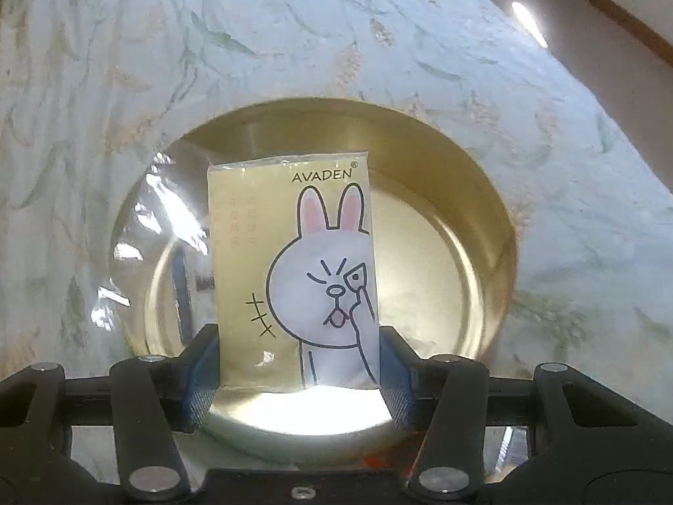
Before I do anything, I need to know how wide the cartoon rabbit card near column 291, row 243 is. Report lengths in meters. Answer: Roughly 0.045 meters.
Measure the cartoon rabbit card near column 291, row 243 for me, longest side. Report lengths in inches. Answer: Roughly 2.5 inches.
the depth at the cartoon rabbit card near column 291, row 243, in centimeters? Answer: Roughly 13.5 centimeters.
